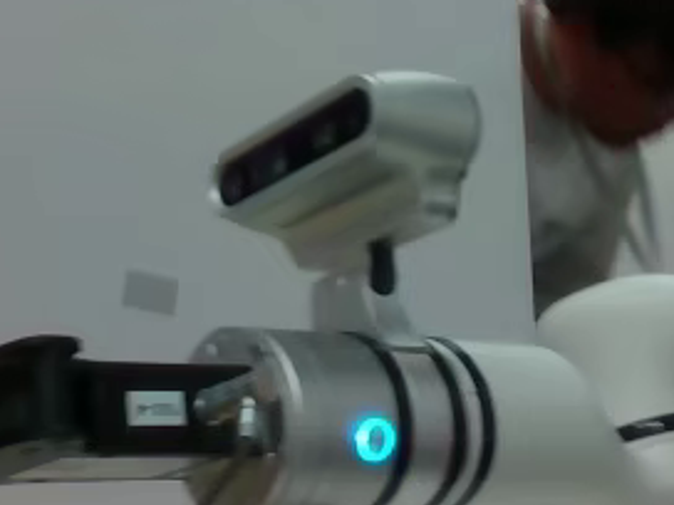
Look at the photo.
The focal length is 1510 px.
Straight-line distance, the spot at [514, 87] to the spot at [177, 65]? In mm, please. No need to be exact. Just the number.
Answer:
182
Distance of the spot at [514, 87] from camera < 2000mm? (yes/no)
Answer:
yes
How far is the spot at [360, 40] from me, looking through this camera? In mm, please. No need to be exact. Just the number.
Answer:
812
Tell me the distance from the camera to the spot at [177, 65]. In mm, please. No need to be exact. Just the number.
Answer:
821
